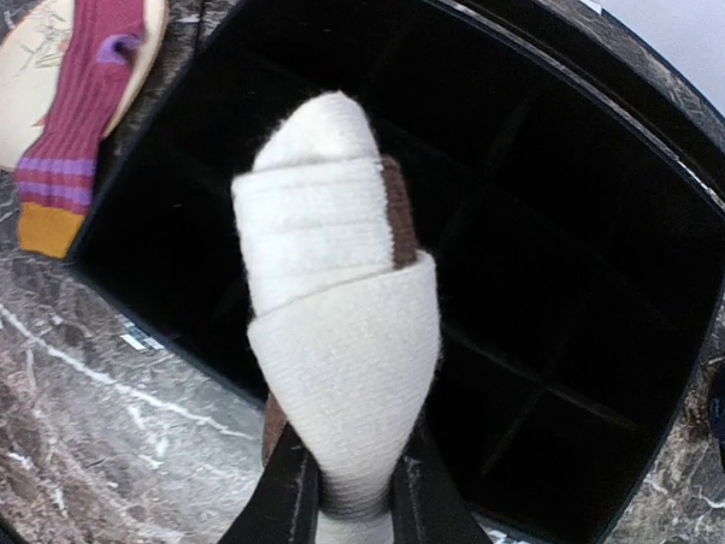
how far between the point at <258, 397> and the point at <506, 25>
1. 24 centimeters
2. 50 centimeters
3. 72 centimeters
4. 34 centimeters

1

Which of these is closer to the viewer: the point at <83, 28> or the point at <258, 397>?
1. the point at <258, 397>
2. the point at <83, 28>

1

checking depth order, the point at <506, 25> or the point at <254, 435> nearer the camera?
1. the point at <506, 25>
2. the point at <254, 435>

1

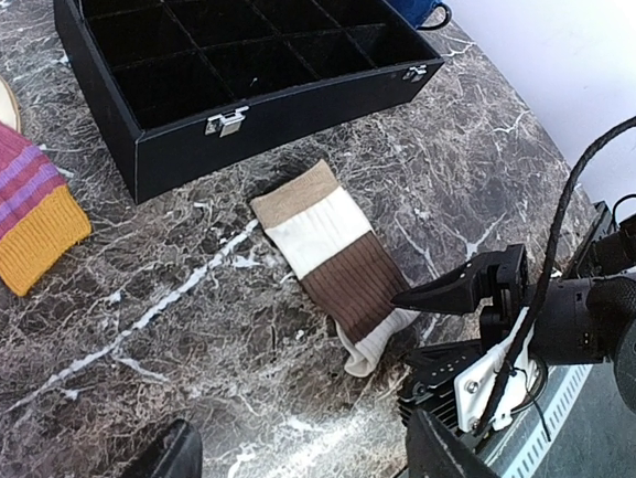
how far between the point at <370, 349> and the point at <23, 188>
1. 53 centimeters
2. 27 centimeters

2

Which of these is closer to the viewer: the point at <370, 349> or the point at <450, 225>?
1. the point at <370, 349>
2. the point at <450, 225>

1

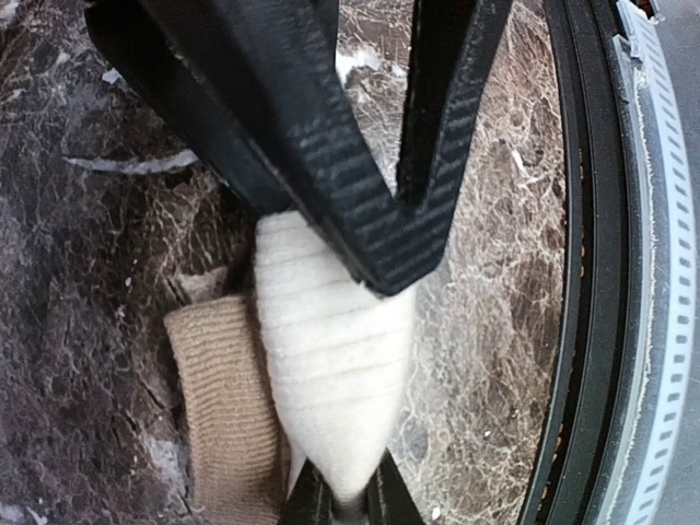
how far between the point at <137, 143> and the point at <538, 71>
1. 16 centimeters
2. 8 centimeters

1

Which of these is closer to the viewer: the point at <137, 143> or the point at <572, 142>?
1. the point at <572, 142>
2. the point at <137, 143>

2

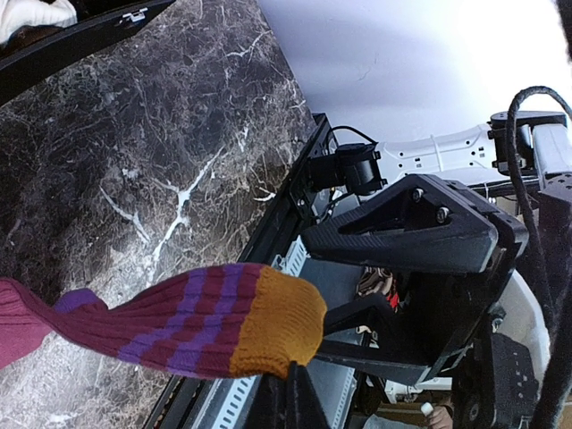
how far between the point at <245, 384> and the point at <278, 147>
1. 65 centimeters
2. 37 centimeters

2

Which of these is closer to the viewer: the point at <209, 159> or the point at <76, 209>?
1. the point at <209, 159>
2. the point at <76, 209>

2

